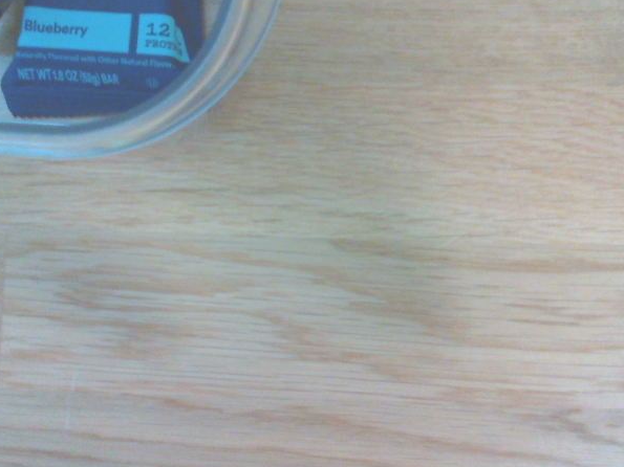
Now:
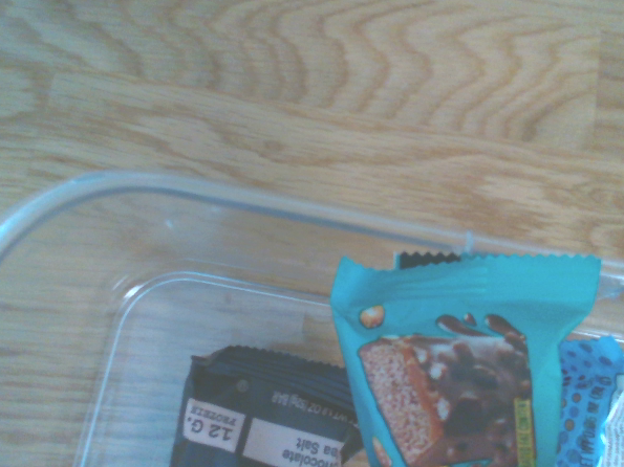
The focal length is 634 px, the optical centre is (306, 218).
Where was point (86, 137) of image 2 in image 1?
out of view
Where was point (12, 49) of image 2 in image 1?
out of view
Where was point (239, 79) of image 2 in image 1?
out of view
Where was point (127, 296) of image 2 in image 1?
out of view
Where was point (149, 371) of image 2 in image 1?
out of view
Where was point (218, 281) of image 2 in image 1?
out of view
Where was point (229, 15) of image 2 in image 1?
out of view
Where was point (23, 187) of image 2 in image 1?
out of view
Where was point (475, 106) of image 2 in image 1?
out of view
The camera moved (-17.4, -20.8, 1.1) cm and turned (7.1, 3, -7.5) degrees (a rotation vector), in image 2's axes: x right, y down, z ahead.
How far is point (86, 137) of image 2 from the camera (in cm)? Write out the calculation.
In image 1: out of view, so can't triangulate
Depth ≈ 22.1 cm
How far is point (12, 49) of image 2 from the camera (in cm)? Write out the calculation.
In image 1: out of view, so can't triangulate
Depth ≈ 22.6 cm
